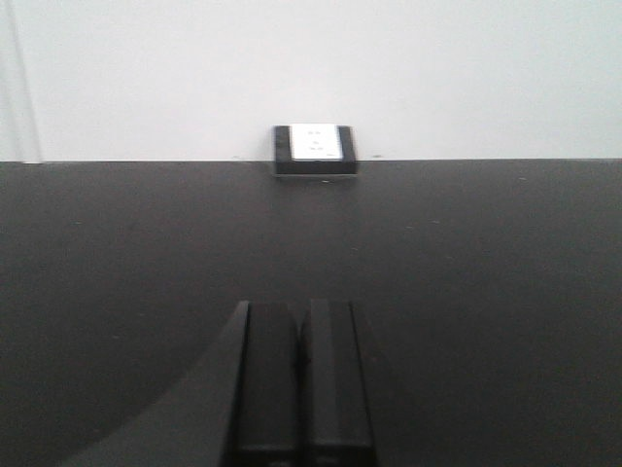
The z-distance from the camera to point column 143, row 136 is 84.5 cm.
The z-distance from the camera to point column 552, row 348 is 40.2 cm.
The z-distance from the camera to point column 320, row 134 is 84.3 cm.
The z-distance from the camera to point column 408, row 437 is 7.3 cm.
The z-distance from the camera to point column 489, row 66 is 85.5 cm.
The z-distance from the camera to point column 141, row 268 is 50.8 cm.
